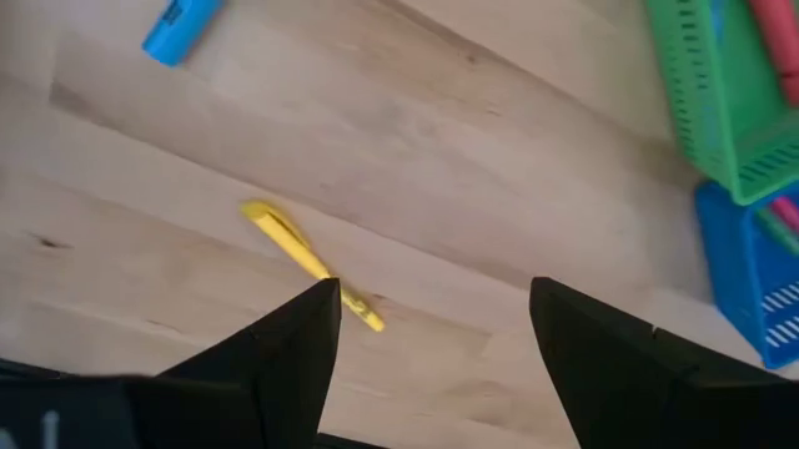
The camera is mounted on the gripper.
Are the gripper and the yellow marker seen at (310, 261) aligned to within 4 cm? no
To get the tool pointing straight at the blue marker seen at (181, 29), which way do I go and by how much? left 12.9 cm, then up 8.3 cm
